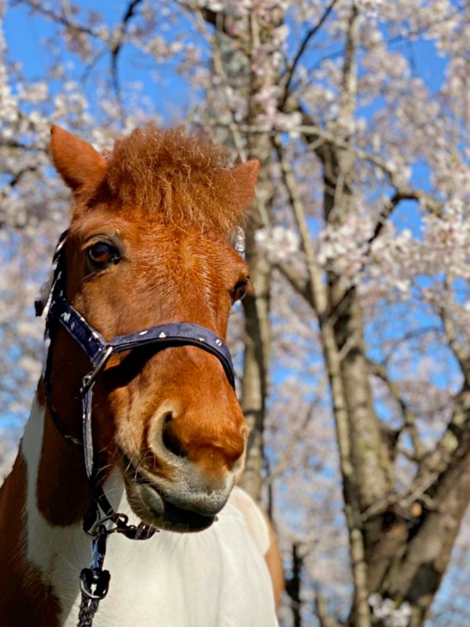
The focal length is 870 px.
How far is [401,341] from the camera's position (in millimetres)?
7704

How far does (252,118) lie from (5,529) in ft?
14.9

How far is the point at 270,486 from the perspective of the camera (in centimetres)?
665

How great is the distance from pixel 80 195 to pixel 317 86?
25.3ft

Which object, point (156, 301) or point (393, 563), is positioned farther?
point (393, 563)

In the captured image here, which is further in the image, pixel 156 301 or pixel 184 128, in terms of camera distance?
pixel 184 128

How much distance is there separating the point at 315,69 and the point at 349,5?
190 cm

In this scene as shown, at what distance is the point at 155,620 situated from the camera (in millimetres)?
2478

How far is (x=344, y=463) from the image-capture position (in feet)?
19.3

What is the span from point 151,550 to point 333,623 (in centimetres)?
463

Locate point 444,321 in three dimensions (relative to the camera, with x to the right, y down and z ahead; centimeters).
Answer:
(176, 7, 737)

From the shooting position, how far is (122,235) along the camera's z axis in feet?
7.48

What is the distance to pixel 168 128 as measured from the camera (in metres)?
2.76

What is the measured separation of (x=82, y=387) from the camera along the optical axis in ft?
7.25

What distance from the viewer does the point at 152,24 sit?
9.83 m

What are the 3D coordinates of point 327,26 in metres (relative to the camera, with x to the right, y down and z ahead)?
(1.04, -3.22, 9.96)

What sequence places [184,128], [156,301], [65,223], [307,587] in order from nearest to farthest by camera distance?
[156,301] → [184,128] → [65,223] → [307,587]

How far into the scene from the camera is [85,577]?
222cm

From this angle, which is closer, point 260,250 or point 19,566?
point 19,566

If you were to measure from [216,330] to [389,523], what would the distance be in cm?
491

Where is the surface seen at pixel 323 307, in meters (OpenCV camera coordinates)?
(0.62, -0.04, 6.15)

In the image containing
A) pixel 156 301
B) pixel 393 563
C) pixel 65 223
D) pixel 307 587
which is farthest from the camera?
pixel 307 587

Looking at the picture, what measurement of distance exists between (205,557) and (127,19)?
668cm
